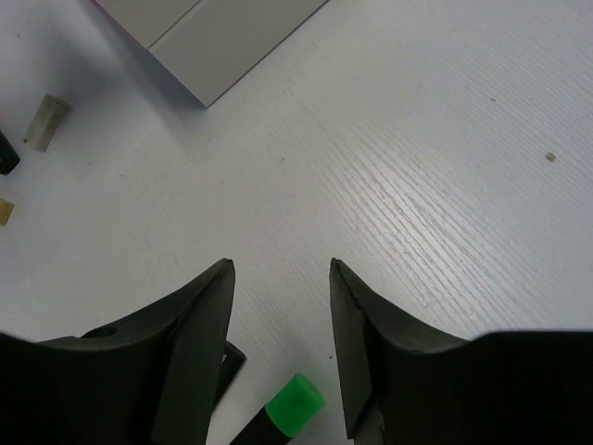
(1) Tell me how far the end effector's fingertips are from the green-capped highlighter at (283,417).
[a] 219 mm
[b] 140 mm
[c] 345 mm
[d] 542 mm
Solution: b
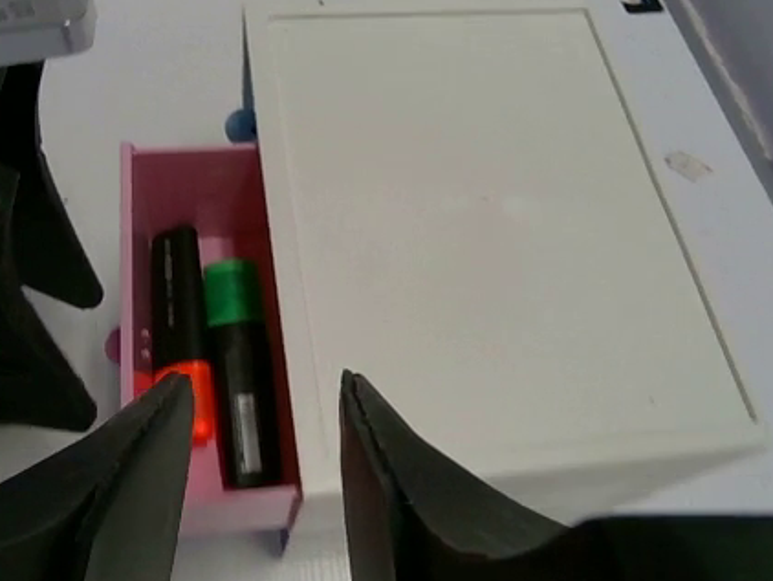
(2) Tell me how far the end effector's fingertips are from the pink drawer at (207,189).
[a] 193 mm
[b] 52 mm
[c] 27 mm
[d] 100 mm
Solution: a
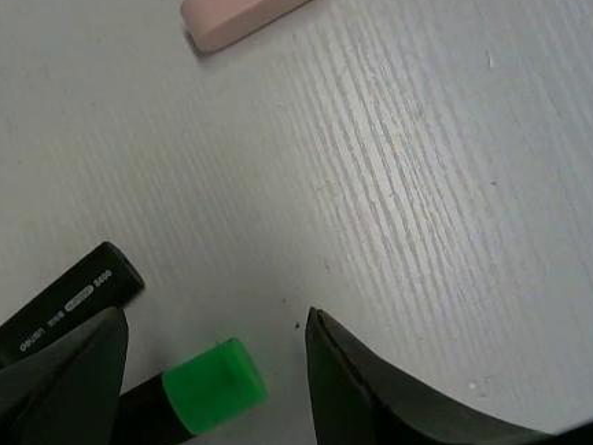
(3) Tell me how far the end effector's fingertips are from the green cap at (217,385).
[a] 59 mm
[b] 95 mm
Solution: a
